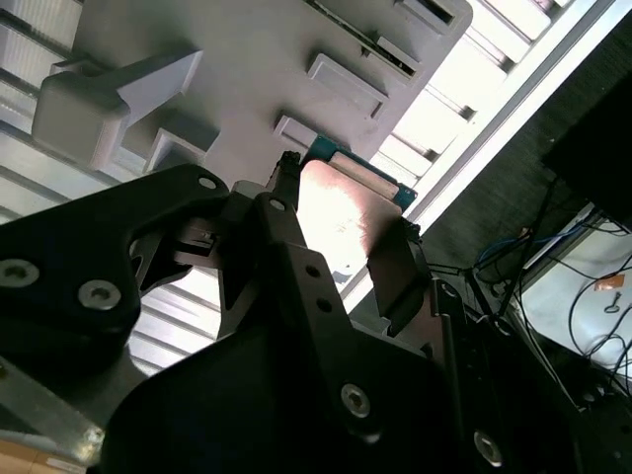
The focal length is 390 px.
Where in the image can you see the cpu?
[341, 221]

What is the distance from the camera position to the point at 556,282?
49.39 inches

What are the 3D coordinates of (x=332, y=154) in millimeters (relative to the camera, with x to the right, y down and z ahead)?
(6, -28, 137)

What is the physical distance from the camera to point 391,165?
311 millimetres

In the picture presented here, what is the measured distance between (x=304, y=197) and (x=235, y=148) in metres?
0.173

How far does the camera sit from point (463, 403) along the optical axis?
7.4 centimetres

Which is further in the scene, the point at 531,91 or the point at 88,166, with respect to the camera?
the point at 531,91

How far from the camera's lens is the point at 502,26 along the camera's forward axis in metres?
0.256

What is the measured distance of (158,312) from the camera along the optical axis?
1.314 ft

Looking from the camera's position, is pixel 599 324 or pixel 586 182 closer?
pixel 586 182

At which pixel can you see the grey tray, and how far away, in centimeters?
(246,59), 26.4 centimeters

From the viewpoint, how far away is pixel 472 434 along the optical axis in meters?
0.068

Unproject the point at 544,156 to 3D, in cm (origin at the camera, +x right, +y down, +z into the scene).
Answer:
(68.8, -23.5, 116.1)

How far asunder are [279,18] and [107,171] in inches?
7.22

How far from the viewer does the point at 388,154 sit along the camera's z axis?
306 millimetres

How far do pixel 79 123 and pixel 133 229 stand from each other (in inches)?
3.76

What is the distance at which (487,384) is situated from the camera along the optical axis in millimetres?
83

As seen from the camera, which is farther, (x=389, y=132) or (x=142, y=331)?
(x=142, y=331)

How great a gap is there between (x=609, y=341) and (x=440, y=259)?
2.259 ft
